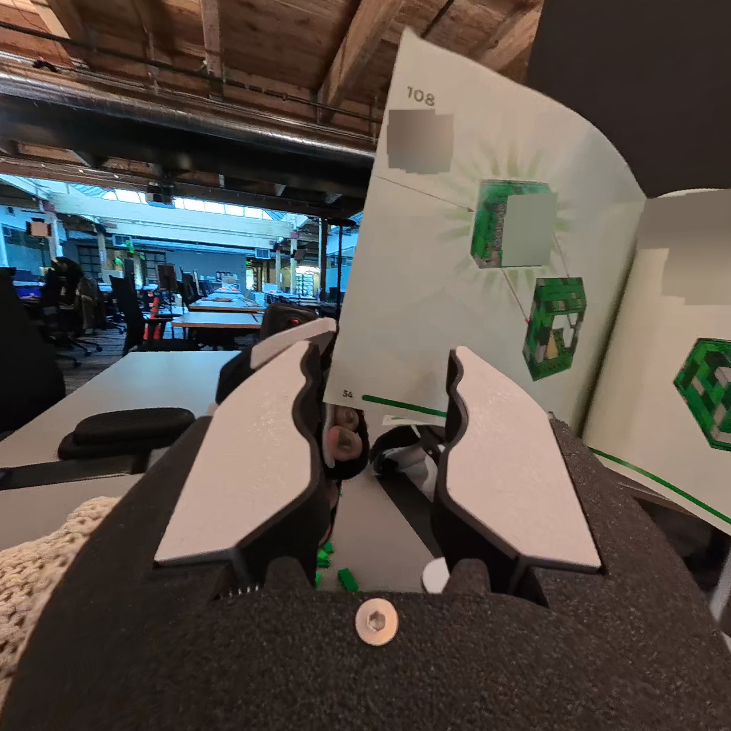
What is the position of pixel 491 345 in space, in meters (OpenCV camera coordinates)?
(0.060, -0.009, 0.166)

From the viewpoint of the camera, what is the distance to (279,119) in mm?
4209

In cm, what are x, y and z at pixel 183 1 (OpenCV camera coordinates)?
(-162.1, -328.6, 340.9)

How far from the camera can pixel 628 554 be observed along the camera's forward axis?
5.9cm

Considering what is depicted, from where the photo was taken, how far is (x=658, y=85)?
250mm

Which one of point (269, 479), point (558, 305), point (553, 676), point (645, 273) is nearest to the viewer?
point (553, 676)

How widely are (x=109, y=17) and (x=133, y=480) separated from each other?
5.187m

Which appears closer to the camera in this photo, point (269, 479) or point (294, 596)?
point (294, 596)

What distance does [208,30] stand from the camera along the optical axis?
10.455 ft

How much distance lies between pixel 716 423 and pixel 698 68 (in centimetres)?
24.5

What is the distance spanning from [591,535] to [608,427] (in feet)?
0.543

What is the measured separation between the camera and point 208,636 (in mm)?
48

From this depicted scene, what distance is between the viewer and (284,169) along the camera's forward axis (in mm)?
4918

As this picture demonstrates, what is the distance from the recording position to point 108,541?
64mm

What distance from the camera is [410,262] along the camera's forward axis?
0.146 m

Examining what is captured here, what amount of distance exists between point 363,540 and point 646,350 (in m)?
0.321

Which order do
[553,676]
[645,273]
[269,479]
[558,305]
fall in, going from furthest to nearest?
1. [645,273]
2. [558,305]
3. [269,479]
4. [553,676]

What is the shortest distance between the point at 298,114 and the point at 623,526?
5679mm

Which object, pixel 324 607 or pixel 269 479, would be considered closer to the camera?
pixel 324 607

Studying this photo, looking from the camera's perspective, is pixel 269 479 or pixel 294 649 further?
pixel 269 479

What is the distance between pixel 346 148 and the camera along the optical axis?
14.770ft

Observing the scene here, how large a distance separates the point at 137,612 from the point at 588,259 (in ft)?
0.759

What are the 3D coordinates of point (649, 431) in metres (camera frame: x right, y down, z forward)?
(0.149, 0.034, 0.179)
